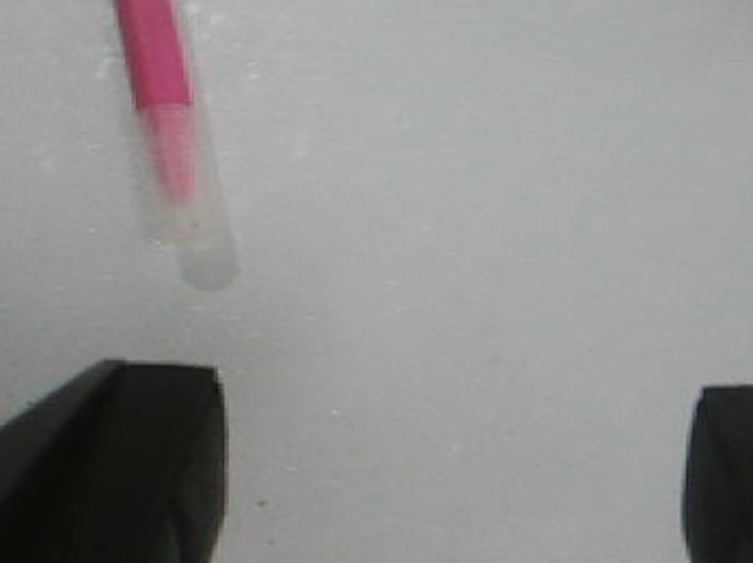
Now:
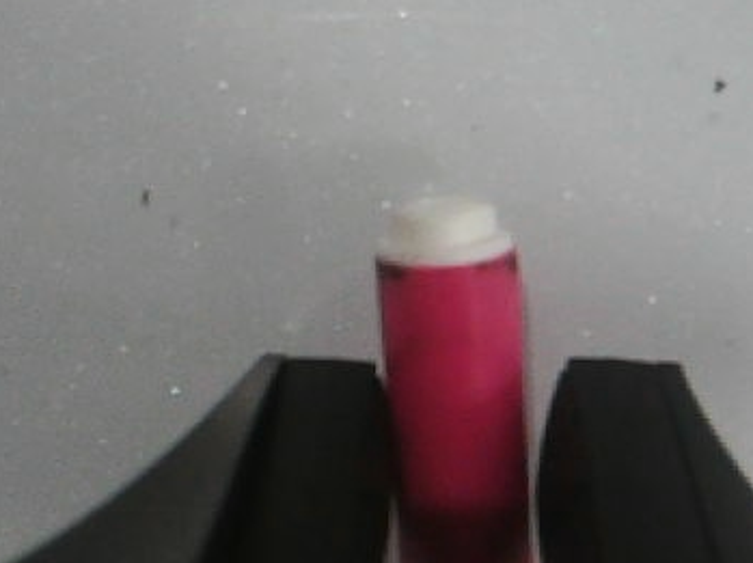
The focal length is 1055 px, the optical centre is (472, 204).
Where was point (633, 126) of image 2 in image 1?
out of view
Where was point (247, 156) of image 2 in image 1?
out of view
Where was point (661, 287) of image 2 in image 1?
out of view
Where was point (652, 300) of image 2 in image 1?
out of view
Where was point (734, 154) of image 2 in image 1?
out of view
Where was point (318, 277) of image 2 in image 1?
out of view
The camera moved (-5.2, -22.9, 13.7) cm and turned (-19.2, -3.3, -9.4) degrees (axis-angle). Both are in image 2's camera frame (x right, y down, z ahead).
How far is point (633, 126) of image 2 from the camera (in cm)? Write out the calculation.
In image 1: out of view, so can't triangulate
Estimated depth ≈ 12.8 cm
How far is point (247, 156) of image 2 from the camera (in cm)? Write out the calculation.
In image 1: out of view, so can't triangulate
Estimated depth ≈ 12.9 cm
